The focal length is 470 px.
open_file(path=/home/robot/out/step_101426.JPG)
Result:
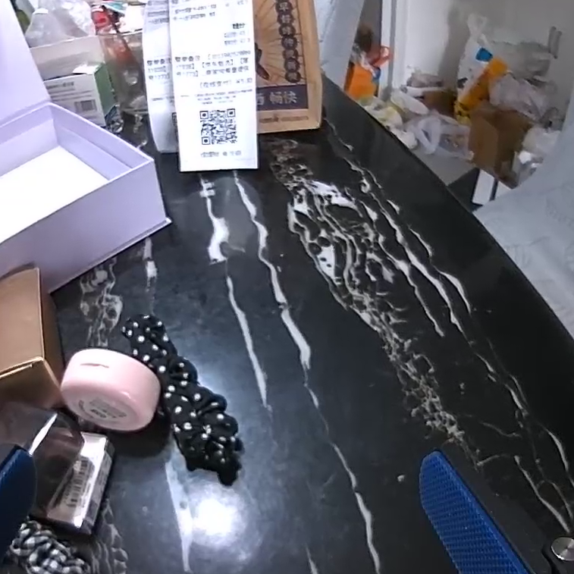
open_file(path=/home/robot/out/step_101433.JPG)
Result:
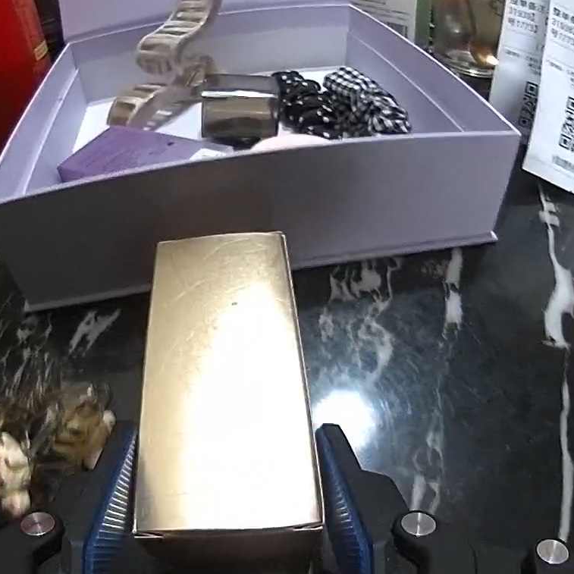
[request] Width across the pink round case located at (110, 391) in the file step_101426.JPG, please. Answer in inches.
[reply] 1.9
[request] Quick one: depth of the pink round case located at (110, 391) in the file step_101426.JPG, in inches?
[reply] 8.4
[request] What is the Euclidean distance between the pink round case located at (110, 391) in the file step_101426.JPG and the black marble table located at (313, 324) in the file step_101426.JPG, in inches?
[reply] 5.2
